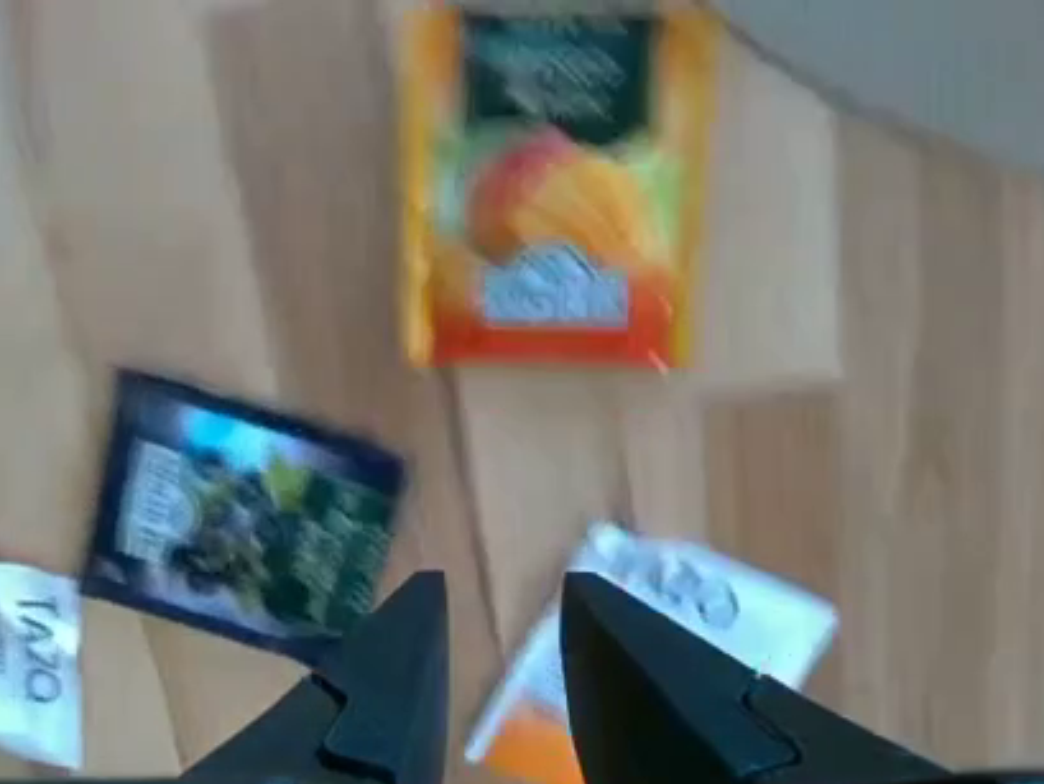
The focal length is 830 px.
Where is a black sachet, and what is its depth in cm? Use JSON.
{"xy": [241, 522], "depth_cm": 21.0}
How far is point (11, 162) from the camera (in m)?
0.191
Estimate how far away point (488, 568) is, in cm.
21.1
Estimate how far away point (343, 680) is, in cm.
7.3
